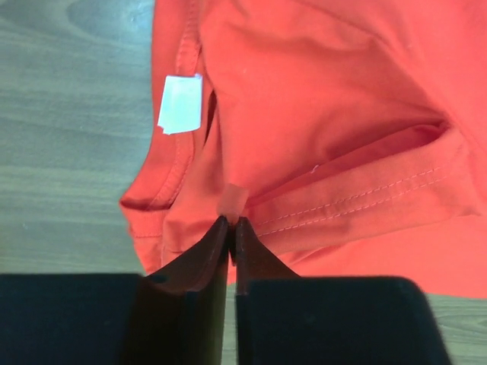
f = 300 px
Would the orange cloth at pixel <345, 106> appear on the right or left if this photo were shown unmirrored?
Right.
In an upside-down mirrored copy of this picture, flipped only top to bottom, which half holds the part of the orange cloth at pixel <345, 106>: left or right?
Right.
